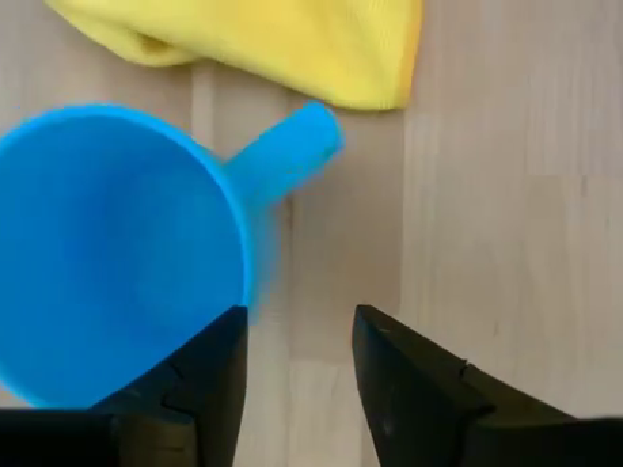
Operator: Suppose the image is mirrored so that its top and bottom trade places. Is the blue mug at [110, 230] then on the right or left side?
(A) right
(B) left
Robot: B
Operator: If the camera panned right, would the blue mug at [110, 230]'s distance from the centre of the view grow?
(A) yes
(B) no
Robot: A
